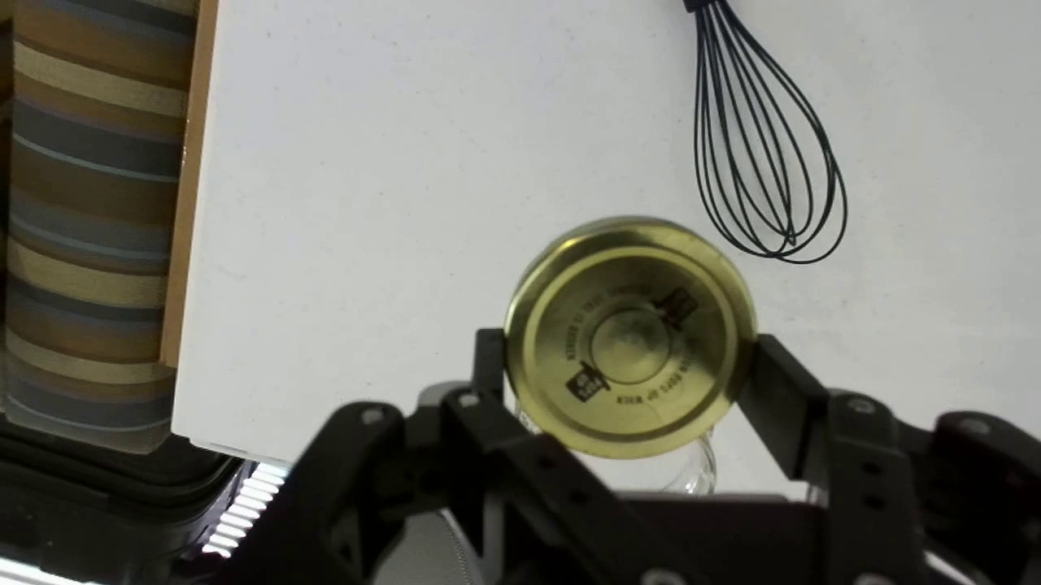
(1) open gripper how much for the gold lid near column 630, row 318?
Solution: Roughly 2.5 inches.
